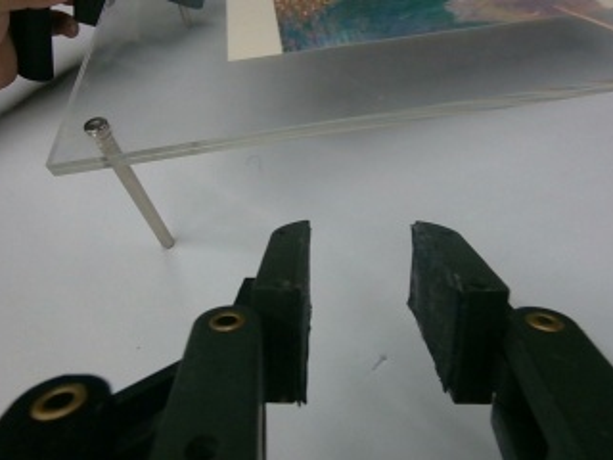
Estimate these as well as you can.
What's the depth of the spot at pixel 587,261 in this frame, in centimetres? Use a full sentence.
The spot at pixel 587,261 lies at roughly 14.0 cm from the camera.

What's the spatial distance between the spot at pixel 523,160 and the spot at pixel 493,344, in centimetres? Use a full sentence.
The segment joining the spot at pixel 523,160 and the spot at pixel 493,344 has a length of 13.1 cm.

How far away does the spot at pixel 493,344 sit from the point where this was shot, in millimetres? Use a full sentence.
The depth of the spot at pixel 493,344 is 68 mm.

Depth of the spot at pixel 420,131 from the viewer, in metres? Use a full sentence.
The spot at pixel 420,131 is at a depth of 0.201 m.

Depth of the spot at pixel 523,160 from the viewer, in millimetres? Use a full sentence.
From the viewpoint of this photo, the spot at pixel 523,160 is 174 mm away.

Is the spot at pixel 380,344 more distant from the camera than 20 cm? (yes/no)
No.

